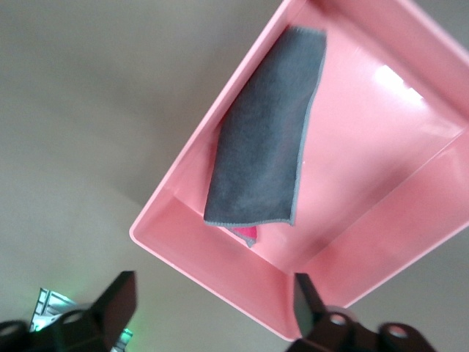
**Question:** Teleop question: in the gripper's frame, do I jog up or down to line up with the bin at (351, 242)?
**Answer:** down

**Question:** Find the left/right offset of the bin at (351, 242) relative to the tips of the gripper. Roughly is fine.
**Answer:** right by 155 millimetres

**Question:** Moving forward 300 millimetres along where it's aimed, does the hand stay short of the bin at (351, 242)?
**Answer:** no

